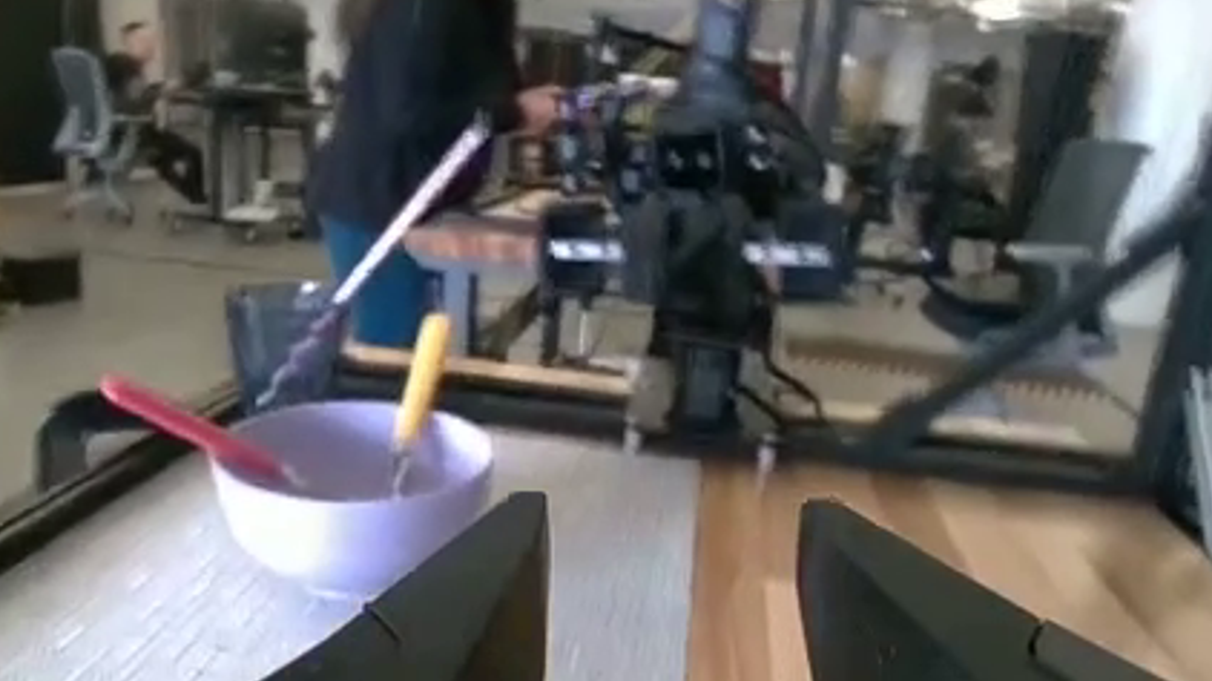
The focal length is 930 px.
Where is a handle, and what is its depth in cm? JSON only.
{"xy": [432, 343], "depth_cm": 60.2}
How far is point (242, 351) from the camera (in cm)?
67.2
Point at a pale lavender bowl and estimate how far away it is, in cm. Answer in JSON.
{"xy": [343, 535], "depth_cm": 45.4}
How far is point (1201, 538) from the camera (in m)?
0.680
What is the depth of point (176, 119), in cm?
455.7
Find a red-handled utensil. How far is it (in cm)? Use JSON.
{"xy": [182, 432], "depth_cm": 47.0}
